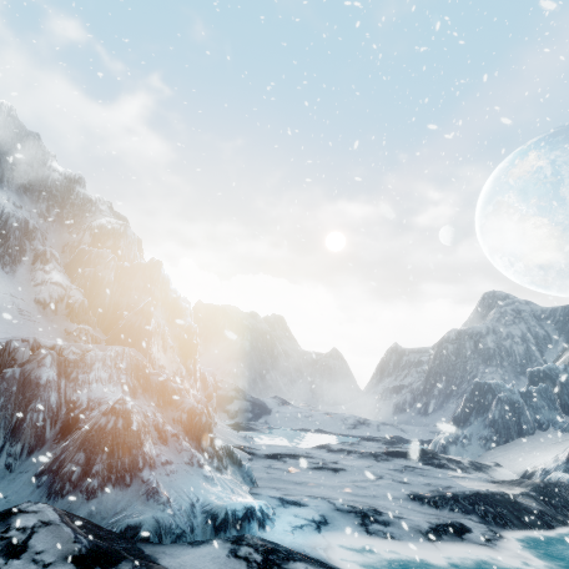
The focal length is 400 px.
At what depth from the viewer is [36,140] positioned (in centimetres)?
3893

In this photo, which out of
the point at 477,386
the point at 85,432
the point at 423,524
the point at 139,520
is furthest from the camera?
the point at 477,386

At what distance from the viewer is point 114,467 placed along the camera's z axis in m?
11.4

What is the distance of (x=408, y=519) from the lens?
47.4ft

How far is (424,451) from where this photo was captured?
29952 millimetres

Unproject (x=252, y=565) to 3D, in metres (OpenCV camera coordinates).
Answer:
(-0.69, 5.74, 8.17)

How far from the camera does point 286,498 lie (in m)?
14.9

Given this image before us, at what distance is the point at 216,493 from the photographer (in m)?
12.7

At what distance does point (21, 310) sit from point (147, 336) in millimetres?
8431

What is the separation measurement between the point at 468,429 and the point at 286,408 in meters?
32.7

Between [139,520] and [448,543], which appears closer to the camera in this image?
[139,520]

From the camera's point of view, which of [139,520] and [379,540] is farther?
[379,540]

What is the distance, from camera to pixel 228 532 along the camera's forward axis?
35.8ft

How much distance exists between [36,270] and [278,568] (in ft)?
90.3

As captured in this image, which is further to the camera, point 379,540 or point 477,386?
point 477,386

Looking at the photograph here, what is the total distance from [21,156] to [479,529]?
146 ft

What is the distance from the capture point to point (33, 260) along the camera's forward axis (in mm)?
28666

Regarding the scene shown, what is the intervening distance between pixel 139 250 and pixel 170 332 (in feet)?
65.1

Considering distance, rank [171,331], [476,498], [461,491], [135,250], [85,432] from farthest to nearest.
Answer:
[135,250] → [171,331] → [461,491] → [476,498] → [85,432]

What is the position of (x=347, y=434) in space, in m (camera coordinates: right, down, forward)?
(8.19, 20.21, 54.55)

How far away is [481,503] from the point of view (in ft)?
56.1

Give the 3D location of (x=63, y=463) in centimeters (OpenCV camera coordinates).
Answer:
(-651, 523, 1128)

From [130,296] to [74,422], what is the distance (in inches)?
799
